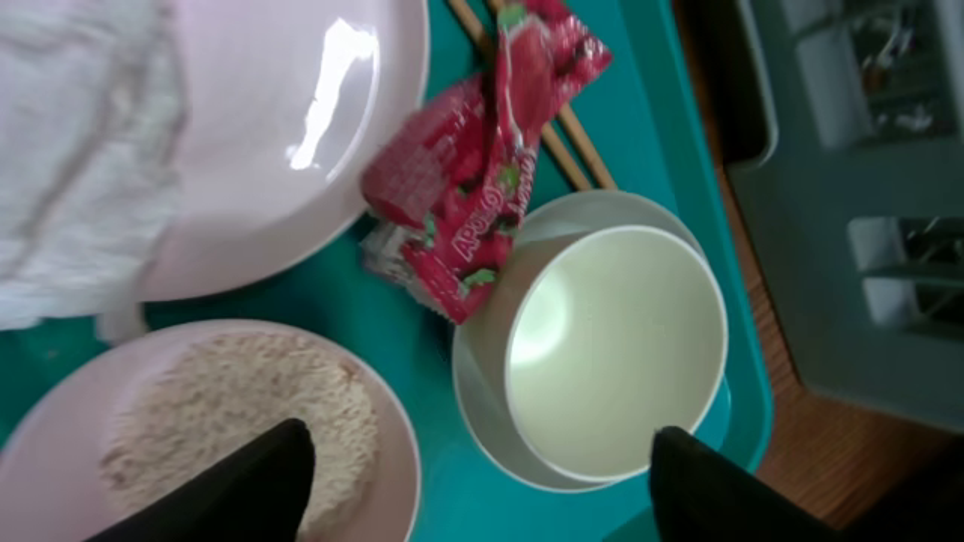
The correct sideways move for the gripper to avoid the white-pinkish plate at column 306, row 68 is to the right.
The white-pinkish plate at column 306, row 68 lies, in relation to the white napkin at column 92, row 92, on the right side of it in the image.
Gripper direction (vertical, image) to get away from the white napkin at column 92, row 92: down.
